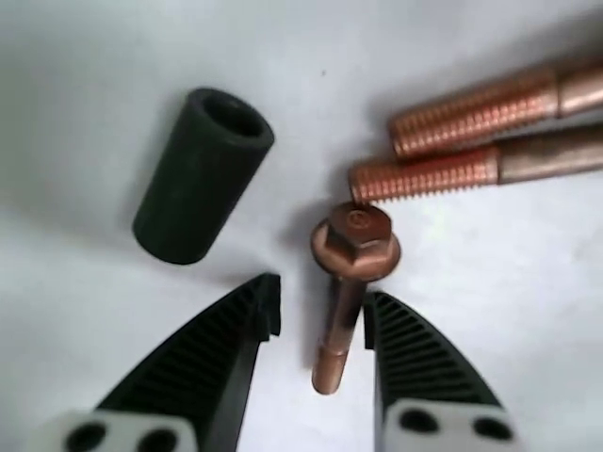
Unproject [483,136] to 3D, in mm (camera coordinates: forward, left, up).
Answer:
(85, -36, 18)

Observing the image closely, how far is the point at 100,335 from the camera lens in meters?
0.136

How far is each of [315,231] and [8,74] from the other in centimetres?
7.5

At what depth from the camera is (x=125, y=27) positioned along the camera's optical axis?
0.275ft

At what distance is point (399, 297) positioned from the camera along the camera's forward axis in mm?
123

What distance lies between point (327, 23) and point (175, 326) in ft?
0.319

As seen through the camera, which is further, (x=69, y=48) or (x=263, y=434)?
(x=263, y=434)

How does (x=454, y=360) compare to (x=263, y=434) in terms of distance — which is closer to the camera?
(x=454, y=360)

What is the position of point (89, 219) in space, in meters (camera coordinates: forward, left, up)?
(0.111, 0.055, 0.002)

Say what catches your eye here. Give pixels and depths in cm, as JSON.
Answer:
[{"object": "copper bolt", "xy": [348, 283], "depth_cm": 11.1}, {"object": "loose black sleeve", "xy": [203, 178], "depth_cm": 8.1}]

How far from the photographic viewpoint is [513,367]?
0.458 feet

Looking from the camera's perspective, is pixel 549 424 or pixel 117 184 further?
pixel 549 424

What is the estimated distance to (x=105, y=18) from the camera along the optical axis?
0.272 ft

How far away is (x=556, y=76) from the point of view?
7.8 cm

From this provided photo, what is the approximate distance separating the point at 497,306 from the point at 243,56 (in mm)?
98

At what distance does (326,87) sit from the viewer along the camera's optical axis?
0.086 metres

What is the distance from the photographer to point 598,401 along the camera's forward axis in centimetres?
14.8

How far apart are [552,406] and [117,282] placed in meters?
0.152
